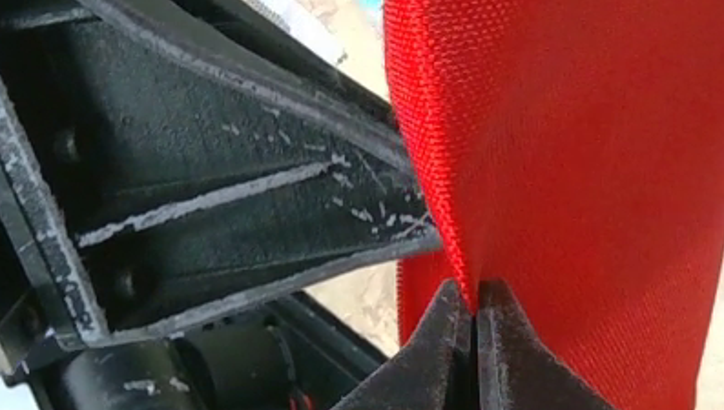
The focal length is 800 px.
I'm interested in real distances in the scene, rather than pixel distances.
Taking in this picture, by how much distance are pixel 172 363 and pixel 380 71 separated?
0.188 metres

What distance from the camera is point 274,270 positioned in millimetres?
168

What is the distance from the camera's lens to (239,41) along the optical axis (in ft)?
0.540

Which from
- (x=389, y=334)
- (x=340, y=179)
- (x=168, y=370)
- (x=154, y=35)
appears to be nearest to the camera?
(x=154, y=35)

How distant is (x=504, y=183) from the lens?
0.133 m

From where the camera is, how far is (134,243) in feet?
0.540

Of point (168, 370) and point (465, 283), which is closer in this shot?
point (465, 283)

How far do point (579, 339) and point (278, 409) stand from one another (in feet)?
1.109

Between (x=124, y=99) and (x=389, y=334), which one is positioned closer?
(x=124, y=99)

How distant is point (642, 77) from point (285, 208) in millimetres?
77

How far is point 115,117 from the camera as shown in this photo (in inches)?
6.06

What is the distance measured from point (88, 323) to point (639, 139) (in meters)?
0.116

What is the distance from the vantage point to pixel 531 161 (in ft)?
0.455

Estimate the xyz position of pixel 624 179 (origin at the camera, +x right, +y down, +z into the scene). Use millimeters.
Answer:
(56, -5, 164)

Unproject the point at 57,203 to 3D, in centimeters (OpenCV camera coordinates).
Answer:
(-5.3, 0.0, 15.0)

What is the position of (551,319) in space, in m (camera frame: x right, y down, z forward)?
(0.040, 0.024, 0.161)

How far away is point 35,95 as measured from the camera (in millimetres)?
147

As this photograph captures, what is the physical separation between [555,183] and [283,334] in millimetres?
366

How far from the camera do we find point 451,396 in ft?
0.296

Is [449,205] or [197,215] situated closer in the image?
[449,205]

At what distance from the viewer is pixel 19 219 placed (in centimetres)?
15.0

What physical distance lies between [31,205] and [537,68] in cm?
9.1

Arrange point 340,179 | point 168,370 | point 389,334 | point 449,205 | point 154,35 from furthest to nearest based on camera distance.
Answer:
point 389,334 > point 168,370 > point 340,179 > point 154,35 > point 449,205
